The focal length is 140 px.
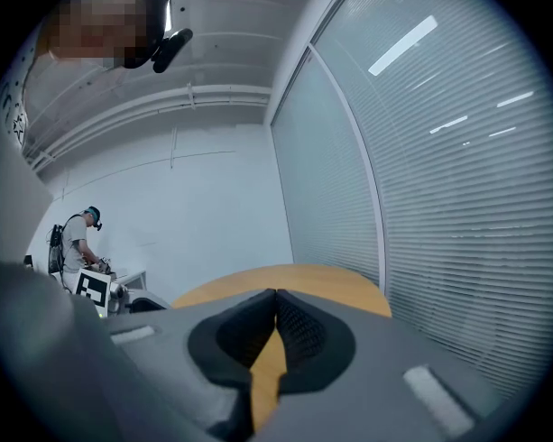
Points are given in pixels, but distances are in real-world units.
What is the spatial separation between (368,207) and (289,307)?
702 millimetres

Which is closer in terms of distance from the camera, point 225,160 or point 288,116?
point 288,116

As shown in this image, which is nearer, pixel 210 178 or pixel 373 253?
pixel 373 253

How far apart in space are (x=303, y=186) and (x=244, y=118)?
1618mm

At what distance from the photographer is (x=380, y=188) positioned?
0.53m

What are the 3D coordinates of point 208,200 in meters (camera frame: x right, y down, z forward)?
(-0.831, -0.250, 1.568)

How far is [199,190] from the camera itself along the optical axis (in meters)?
1.55

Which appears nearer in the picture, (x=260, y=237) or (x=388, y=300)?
(x=388, y=300)

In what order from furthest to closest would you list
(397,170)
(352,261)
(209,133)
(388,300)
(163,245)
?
(209,133) > (163,245) > (352,261) > (388,300) > (397,170)

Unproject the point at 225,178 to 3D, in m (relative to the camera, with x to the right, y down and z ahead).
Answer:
(-0.647, -0.549, 1.647)

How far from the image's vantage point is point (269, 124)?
5.369 ft

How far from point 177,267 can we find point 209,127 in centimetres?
196.9

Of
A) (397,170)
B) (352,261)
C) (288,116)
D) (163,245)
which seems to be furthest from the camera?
(163,245)

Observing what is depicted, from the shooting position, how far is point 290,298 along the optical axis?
9.4cm

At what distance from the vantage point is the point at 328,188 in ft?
2.85

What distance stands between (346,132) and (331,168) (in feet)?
0.79

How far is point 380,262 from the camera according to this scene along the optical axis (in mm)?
551

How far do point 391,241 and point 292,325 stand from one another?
0.66m

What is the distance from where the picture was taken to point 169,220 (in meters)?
1.43

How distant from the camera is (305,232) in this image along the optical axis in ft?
4.10

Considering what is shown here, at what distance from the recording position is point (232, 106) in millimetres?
1781

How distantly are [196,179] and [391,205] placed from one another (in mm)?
1917

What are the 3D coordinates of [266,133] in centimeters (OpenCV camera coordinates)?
(-14.6, -126.6, 178.4)
